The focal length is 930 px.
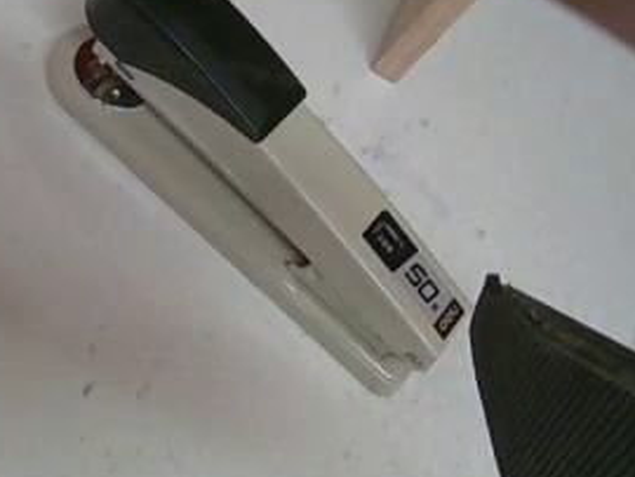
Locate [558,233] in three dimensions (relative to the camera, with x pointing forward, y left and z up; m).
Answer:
(0.354, -0.087, 0.002)

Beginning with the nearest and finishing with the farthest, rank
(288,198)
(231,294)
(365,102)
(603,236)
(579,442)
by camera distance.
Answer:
(579,442), (288,198), (231,294), (365,102), (603,236)

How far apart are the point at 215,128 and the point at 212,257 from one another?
1.87 inches

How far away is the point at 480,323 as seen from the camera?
0.15 metres

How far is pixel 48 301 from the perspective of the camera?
0.26m

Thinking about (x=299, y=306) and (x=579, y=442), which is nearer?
(x=579, y=442)

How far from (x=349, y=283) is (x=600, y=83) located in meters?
0.19

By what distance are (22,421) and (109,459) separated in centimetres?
2.6

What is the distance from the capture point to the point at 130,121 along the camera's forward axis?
280mm

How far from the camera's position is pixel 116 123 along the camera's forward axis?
0.28 m

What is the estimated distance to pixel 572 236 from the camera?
0.36 meters

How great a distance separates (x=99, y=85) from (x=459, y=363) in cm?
14.6

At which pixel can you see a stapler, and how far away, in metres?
(262, 165), 0.257 metres

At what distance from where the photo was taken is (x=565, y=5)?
410 millimetres

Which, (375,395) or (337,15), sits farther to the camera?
(337,15)

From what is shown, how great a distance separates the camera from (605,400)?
4.09 inches

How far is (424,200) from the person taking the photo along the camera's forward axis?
1.092 ft

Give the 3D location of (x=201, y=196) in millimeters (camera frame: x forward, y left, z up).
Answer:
(281, 36, 13)
